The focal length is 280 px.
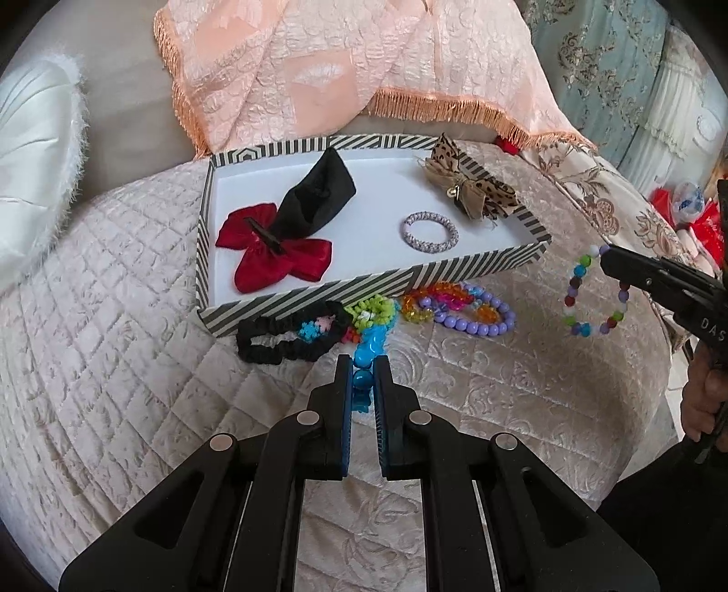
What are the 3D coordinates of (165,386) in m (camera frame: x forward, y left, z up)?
(0.151, 0.133, -0.060)

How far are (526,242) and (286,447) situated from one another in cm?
31.4

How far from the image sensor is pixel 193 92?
0.25 metres

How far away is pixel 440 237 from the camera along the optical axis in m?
0.27

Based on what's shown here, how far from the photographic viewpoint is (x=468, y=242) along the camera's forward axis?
10.53 inches

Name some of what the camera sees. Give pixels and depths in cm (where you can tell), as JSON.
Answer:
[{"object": "multicoloured bead bracelet", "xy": [596, 292]}, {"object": "blue bead bracelet", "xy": [369, 350]}, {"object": "loose bracelets", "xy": [456, 308]}, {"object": "striped tray", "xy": [365, 284], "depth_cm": 18.4}]

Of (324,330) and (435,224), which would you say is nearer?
(324,330)

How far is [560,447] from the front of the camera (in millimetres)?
146

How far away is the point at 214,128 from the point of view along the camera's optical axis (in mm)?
317

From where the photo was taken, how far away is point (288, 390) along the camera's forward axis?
165 millimetres

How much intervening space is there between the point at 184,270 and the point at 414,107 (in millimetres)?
423

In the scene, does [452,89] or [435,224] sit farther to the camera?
[452,89]

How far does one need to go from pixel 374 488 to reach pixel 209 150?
472 mm

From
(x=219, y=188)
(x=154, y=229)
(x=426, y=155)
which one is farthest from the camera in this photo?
(x=426, y=155)

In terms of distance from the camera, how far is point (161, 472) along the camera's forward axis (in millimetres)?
115

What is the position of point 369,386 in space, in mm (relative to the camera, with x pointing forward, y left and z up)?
(115, -4, -37)

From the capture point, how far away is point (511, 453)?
0.198 ft

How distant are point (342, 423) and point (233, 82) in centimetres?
42.9
